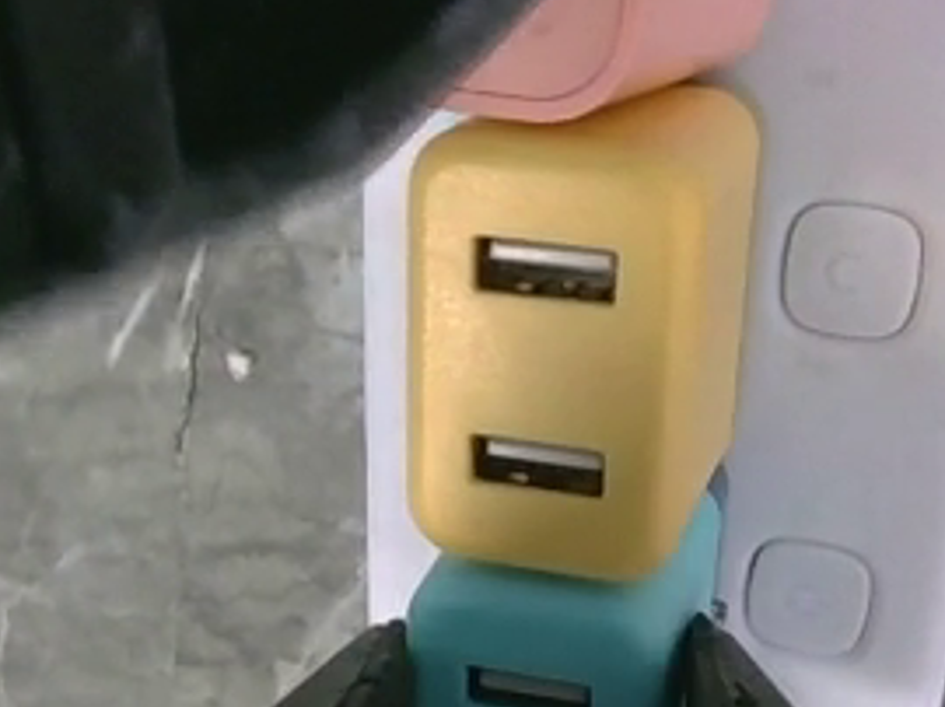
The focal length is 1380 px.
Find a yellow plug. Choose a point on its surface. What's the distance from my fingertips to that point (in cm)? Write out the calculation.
Where the fingertips would meet: pixel (544, 661), depth ≈ 14.9 cm
Yellow plug: pixel (579, 250), depth ≈ 11.8 cm
Ahead = object depth - fingertip depth = 11.8 - 14.9 = -3.1 cm
Right of the fingertips ≈ 0.4 cm
Down from the fingertips ≈ -3.9 cm
Total distance = sqrt(ahead^2 + right^2 + down^2) = sqrt((-3.1)^2 + 0.4^2 + (-3.9)^2) = 5.0 cm
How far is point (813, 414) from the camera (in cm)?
15.8
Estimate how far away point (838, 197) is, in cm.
14.9
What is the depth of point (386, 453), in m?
0.20
